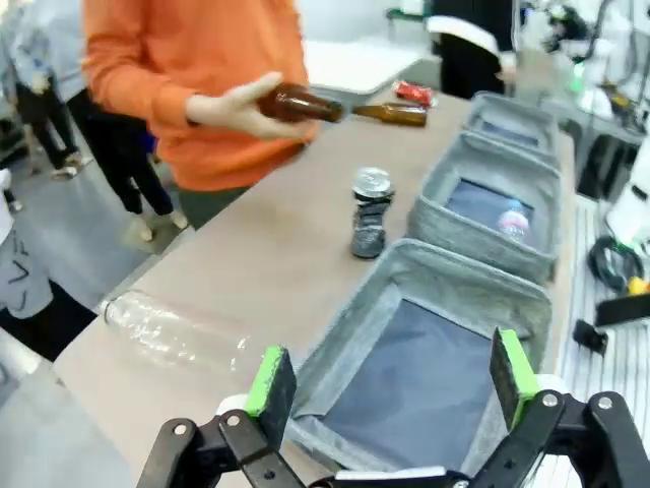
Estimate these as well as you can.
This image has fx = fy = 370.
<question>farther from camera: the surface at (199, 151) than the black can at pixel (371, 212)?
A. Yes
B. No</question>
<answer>A. Yes</answer>
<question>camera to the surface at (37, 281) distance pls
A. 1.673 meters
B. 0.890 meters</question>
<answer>B. 0.890 meters</answer>
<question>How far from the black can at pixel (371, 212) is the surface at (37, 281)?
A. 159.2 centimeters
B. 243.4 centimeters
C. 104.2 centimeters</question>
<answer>C. 104.2 centimeters</answer>
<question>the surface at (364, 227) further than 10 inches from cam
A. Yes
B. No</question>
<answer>A. Yes</answer>
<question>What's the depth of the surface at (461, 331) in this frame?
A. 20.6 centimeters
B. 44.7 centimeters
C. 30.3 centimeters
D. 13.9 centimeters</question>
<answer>B. 44.7 centimeters</answer>
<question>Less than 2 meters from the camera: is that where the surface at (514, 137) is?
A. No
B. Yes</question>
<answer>B. Yes</answer>
